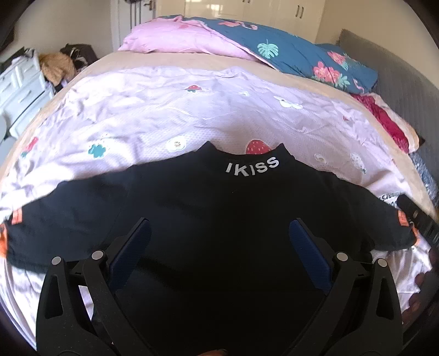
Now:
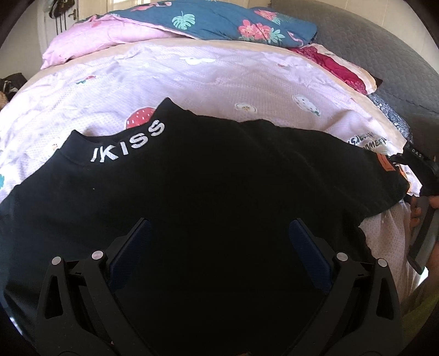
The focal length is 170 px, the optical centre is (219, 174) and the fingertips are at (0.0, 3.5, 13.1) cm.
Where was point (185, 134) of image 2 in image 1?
[290, 172]
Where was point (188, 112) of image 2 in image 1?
[292, 157]
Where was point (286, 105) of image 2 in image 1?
[345, 161]
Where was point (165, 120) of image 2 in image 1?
[279, 159]
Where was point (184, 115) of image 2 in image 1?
[290, 159]
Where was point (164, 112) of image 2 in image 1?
[279, 153]
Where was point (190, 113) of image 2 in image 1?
[294, 158]
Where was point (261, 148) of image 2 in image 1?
[329, 192]
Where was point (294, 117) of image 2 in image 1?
[349, 173]
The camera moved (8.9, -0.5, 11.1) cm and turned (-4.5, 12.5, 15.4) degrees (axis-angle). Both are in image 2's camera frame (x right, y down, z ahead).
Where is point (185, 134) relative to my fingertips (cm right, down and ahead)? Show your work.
In image 1: (290, 172)
Lens distortion: too large to triangulate
Estimated depth ≈ 17.5 cm
Right of the camera ≈ -3.6 cm
Down from the camera ≈ -4.3 cm
From the fingertips = (right, down, depth) − fingertips = (-3.6, -4.3, 17.5) − (0.0, 3.5, 13.1) = (-3.6, -7.8, 4.4) cm
Would closing now pinch that exact spot? no
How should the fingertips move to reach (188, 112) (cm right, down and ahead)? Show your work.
In image 1: (292, 157)
Lens distortion: too large to triangulate
Estimated depth ≈ 18.8 cm
Right of the camera ≈ -3.7 cm
Down from the camera ≈ -7.3 cm
From the fingertips = (right, down, depth) − fingertips = (-3.7, -7.3, 18.8) − (0.0, 3.5, 13.1) = (-3.7, -10.8, 5.7) cm
Would closing now pinch that exact spot? no
